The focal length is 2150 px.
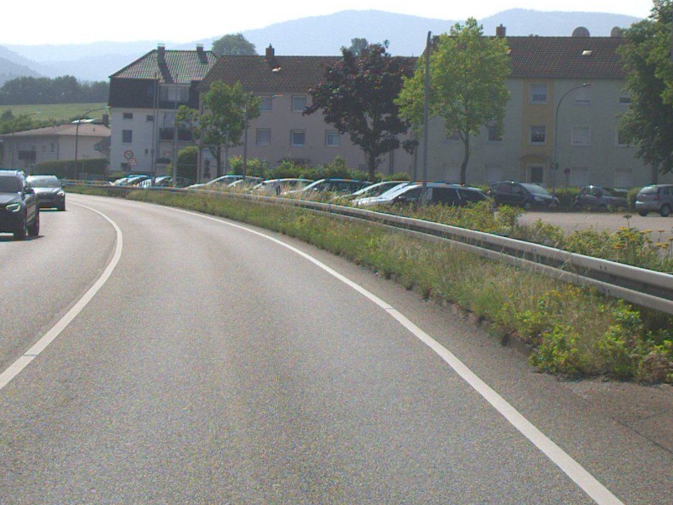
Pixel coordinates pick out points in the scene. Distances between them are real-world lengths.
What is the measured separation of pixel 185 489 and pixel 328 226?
126 feet

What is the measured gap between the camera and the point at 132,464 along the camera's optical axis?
1147cm

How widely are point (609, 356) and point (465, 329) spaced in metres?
5.15

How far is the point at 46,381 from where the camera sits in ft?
53.2

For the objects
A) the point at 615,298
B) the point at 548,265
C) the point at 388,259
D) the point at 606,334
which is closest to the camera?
the point at 606,334

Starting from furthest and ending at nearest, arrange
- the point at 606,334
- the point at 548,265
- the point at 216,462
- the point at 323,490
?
1. the point at 548,265
2. the point at 606,334
3. the point at 216,462
4. the point at 323,490

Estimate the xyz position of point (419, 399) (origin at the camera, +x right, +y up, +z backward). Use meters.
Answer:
(0.59, -1.03, -15.13)

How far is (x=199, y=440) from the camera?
12.6 m

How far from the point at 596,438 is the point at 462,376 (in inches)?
155

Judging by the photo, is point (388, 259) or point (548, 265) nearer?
point (548, 265)

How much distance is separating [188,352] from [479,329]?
158 inches

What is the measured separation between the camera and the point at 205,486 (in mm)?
10743

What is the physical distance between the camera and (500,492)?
10.6 m

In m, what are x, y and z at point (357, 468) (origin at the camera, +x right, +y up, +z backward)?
(0.11, -1.14, -11.44)

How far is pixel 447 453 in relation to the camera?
39.8 feet

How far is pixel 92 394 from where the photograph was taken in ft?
49.9

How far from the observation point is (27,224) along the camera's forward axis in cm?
5173

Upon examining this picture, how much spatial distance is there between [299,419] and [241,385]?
212 centimetres

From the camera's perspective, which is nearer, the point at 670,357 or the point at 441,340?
the point at 670,357

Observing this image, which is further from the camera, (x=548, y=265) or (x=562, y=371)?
(x=548, y=265)

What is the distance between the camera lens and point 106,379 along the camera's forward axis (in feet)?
53.7

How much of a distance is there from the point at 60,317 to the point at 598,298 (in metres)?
7.14

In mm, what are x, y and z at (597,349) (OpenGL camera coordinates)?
(2041, -749, -16862)
